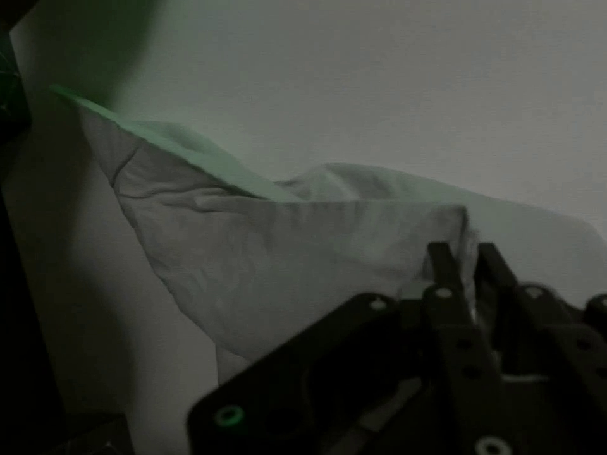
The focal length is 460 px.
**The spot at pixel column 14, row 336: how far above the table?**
Relative to the table, the height of the spot at pixel column 14, row 336 is 0.027 m.

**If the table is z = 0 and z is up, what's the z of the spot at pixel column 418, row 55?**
Measured up from the table, the spot at pixel column 418, row 55 is at 0.000 m.

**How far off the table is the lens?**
The lens's height over the table is 0.268 m.

